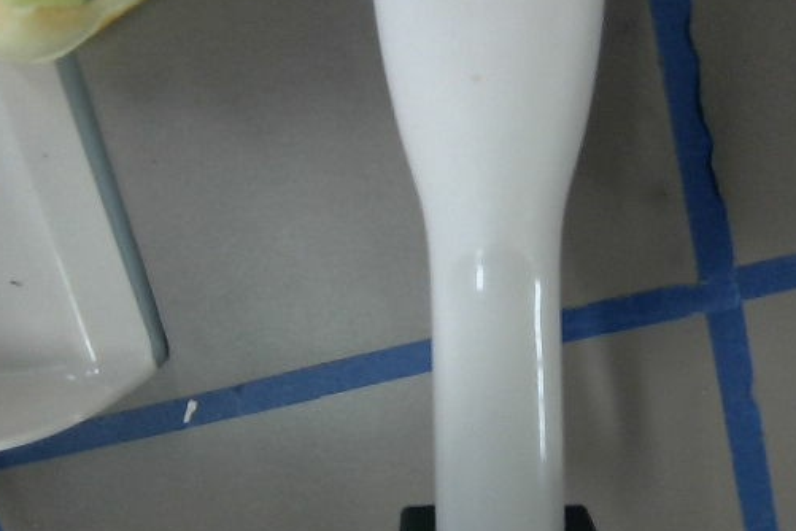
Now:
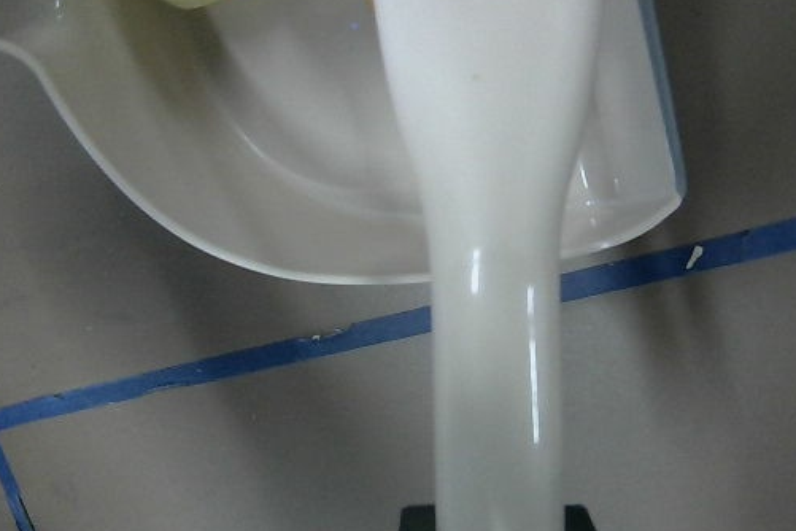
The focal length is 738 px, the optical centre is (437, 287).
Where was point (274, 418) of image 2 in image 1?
out of view
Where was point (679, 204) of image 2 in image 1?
[158, 361]
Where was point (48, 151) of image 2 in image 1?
out of view
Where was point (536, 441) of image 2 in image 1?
moved
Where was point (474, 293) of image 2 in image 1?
moved
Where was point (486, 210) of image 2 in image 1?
moved
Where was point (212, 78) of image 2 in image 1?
out of view
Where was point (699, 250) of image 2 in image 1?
[193, 405]
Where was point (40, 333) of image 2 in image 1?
out of view
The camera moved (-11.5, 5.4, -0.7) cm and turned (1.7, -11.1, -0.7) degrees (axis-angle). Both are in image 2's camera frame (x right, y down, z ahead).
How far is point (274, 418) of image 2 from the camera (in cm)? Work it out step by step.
Match in image 1: out of view, so can't triangulate
Depth: about 29.8 cm
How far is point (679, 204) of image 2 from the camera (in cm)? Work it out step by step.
Match in image 1: (158, 361)
Lens distortion: small
Without the rotation = (158, 361) rotated by (-1.7, 11.1, 0.7) degrees = (310, 376)
Disparity in x = 310 - 679 = -369 px
Pixels from centre = 310 - 437 = -127 px
Depth = (focal length * move right - pixels from centre * move ahead) / disparity = (738 * (-11.5) - (-127) * (-0.7)) / (-369) = (-8487 - 88.9) / (-369) = -8575.9 / (-369) = 23.2 cm
